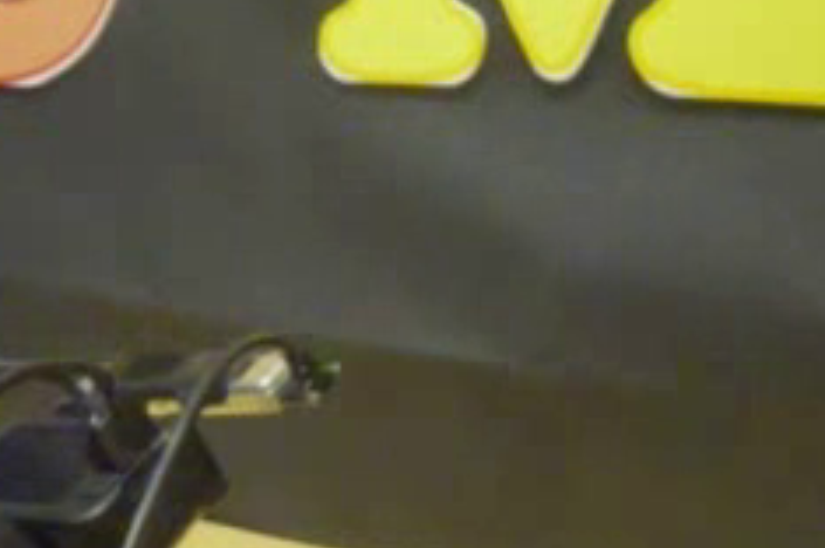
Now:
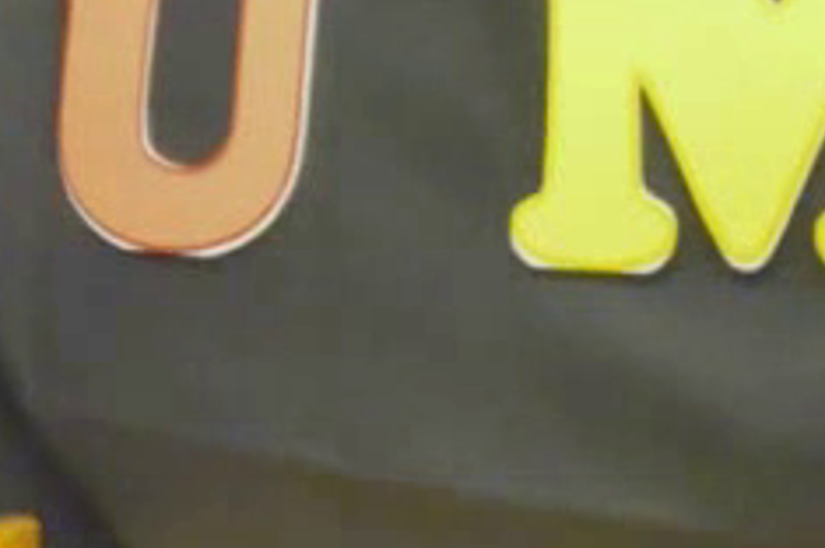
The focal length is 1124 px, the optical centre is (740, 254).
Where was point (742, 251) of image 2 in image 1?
[552, 60]
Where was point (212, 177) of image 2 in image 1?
[36, 4]
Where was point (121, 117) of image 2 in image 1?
out of view
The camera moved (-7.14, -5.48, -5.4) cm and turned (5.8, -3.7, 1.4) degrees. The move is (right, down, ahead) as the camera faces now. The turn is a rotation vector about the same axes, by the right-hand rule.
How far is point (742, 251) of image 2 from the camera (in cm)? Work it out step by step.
Same point in image 1: (552, 60)
Lens distortion: too large to triangulate
Depth by eye ≈ 70.5 cm
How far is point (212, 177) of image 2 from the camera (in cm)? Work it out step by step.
Same point in image 1: (36, 4)
Lens distortion: too large to triangulate
Depth by eye ≈ 82.0 cm
